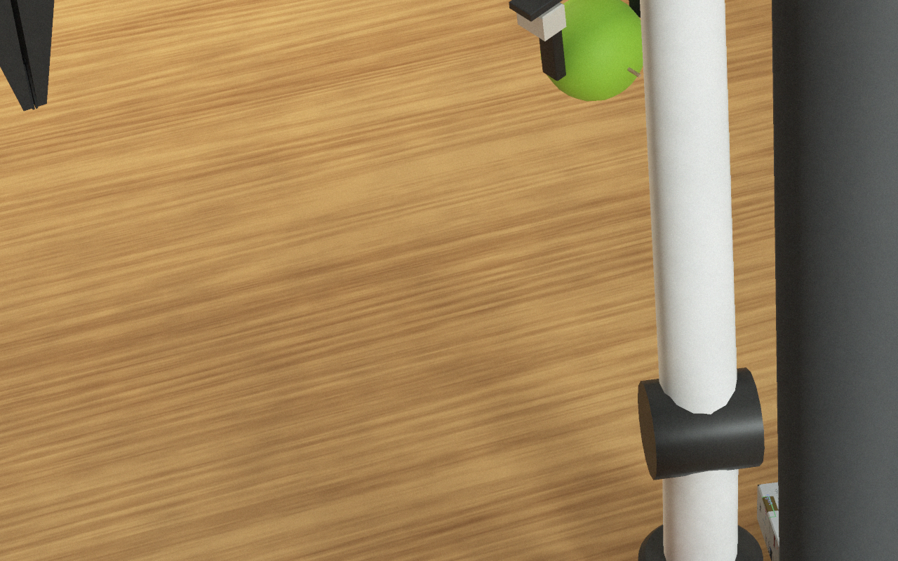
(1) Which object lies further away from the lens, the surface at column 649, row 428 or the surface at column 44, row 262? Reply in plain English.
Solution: Comparing the surface at column 44, row 262 and the surface at column 649, row 428, the more distant object is the surface at column 44, row 262.
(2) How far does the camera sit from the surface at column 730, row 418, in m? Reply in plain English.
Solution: The photo places the surface at column 730, row 418 at a depth of 1.14 m.
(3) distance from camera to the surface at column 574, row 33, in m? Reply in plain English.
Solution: The surface at column 574, row 33 has a depth from the camera of 1.36 m.
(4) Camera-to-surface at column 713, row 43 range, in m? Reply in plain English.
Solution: The surface at column 713, row 43 lies at roughly 1.05 m from the camera.
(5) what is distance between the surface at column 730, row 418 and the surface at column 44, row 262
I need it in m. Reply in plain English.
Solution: The direct distance between the surface at column 730, row 418 and the surface at column 44, row 262 works out to 0.64 m.
